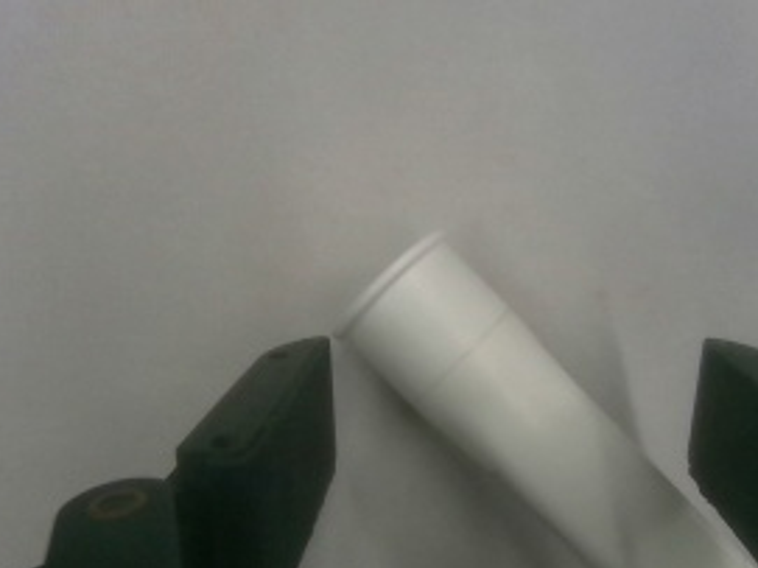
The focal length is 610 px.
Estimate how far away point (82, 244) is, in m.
0.115
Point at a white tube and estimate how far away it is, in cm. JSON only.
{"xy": [432, 328], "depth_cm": 9.5}
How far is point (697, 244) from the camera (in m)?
0.129
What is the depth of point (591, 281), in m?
0.125
